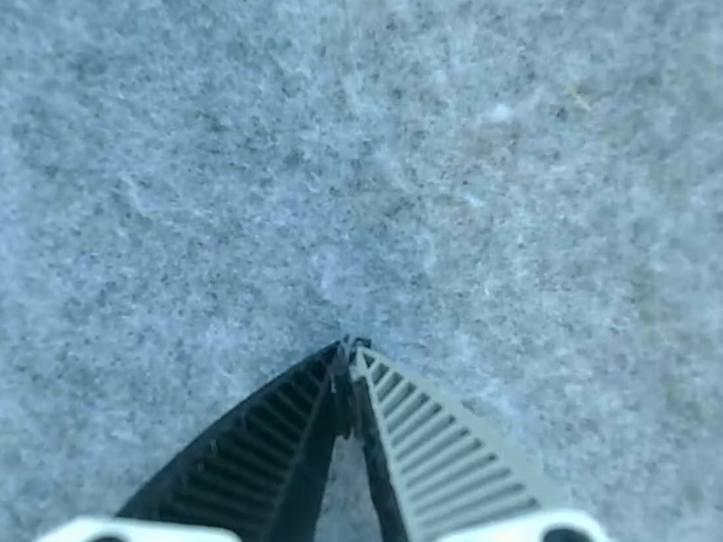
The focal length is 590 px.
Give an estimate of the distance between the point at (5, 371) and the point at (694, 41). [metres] 0.149 metres.
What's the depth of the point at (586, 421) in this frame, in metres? 0.118 metres.
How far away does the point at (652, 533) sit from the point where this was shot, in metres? 0.120 metres.
